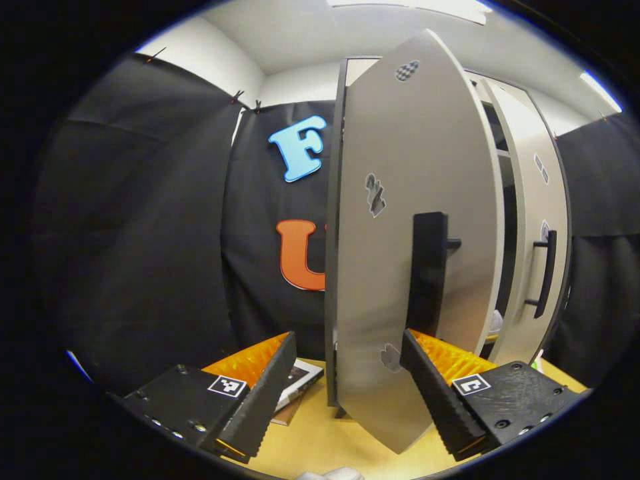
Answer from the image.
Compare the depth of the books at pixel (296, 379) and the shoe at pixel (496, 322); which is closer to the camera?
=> the shoe
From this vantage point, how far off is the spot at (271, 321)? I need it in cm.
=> The spot at (271, 321) sits about 98.7 centimetres away.
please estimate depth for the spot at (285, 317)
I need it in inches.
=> I'd estimate 38.6 inches.
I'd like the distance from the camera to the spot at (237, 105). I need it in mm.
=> 893 millimetres.
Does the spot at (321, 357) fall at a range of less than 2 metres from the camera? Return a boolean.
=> True
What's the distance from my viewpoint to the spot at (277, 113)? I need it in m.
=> It's roughly 0.983 metres from the lens.
